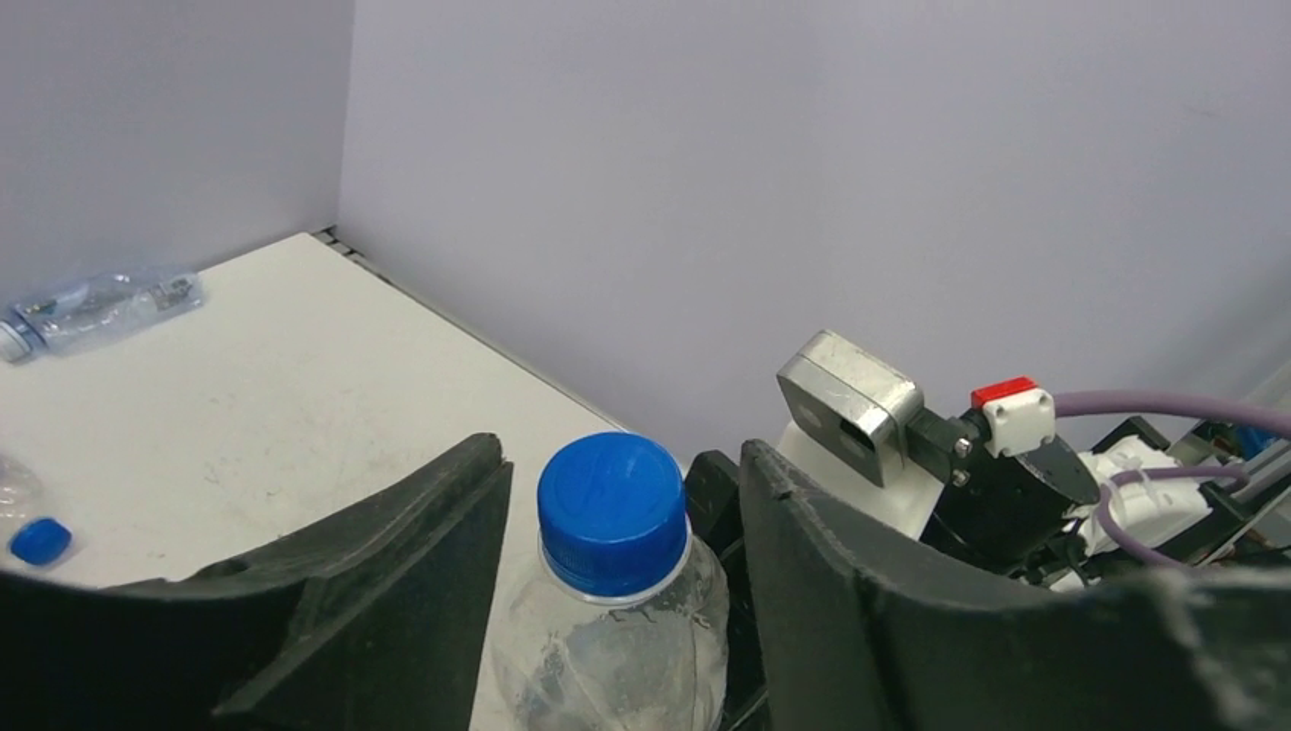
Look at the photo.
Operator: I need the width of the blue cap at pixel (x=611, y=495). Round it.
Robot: 3 cm
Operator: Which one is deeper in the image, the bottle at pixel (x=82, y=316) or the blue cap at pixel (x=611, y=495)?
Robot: The bottle
